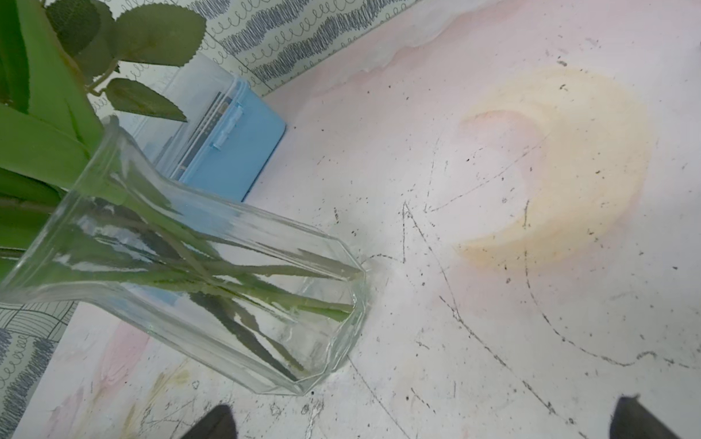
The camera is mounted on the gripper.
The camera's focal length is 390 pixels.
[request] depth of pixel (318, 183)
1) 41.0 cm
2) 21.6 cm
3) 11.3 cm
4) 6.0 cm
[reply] 1
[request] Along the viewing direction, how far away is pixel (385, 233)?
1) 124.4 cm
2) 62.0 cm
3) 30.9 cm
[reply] 3
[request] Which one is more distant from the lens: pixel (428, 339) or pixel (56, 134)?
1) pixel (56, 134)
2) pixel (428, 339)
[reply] 2
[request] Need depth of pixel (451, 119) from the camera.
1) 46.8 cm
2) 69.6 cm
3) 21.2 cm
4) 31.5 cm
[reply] 4
